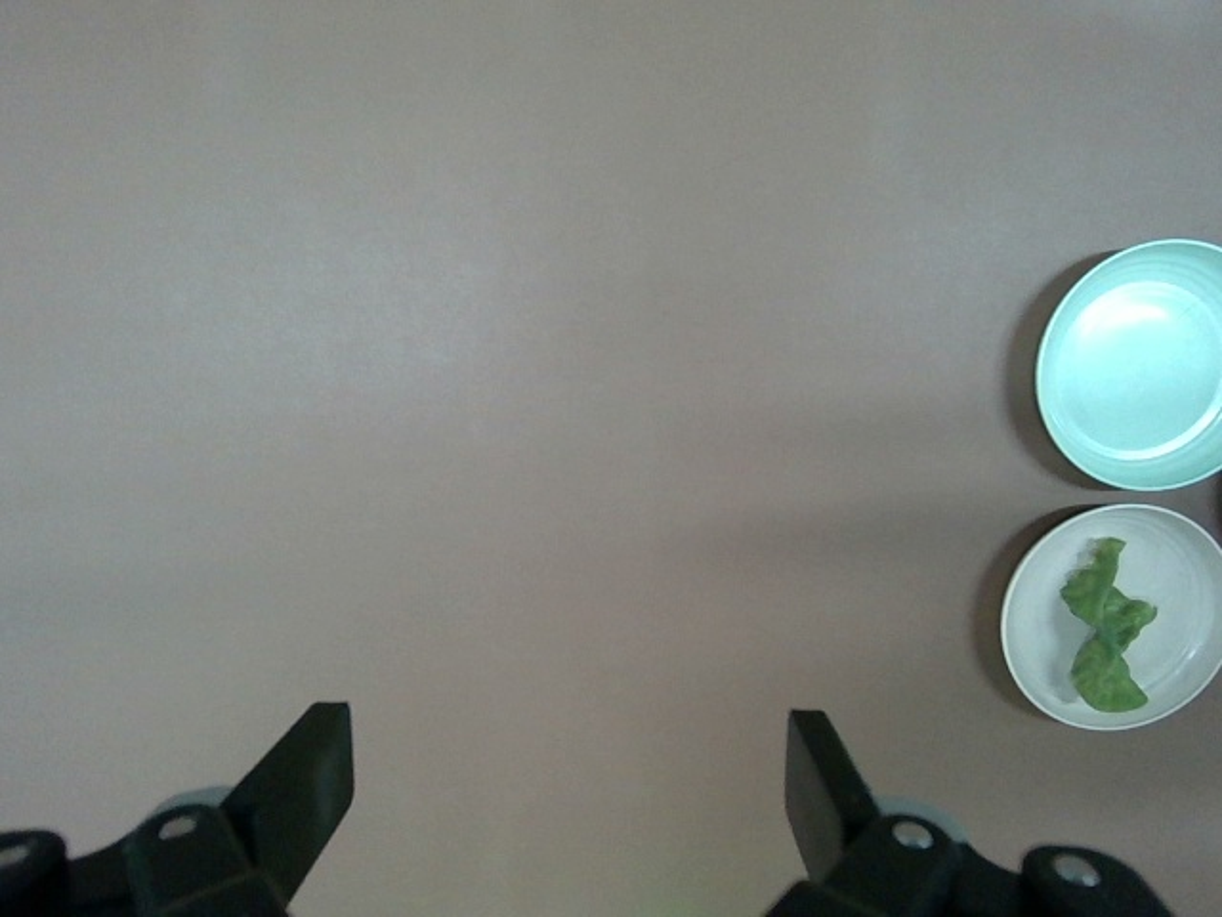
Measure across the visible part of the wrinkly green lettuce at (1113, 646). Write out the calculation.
Actual size: about 15.3 cm
Edge pixels: (1100, 538), (1121, 711)
Size in pixels = sqrt((1121 - 1100)^2 + (711 - 538)^2) = 174 px
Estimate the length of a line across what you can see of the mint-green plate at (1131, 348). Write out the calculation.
Actual size: about 19.0 cm
Edge pixels: (1129, 249), (1129, 488)
Size in pixels = 488 - 249 = 239 px
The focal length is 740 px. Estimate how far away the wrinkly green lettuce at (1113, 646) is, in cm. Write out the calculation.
Depth = focal length * actual size / size in pixels = 740 * 15.3 / 174 = 65.1 cm
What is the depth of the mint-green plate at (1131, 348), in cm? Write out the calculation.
Depth = focal length * actual size / size in pixels = 740 * 19.0 / 239 = 58.8 cm
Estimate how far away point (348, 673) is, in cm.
64.3
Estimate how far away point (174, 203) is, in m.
0.584
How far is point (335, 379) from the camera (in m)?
0.605
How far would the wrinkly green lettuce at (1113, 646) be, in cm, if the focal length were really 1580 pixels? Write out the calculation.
Depth = focal length * actual size / size in pixels = 1580 * 15.3 / 174 = 138.9 cm
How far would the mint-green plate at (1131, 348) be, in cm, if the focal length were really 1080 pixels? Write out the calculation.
Depth = focal length * actual size / size in pixels = 1080 * 19.0 / 239 = 85.9 cm
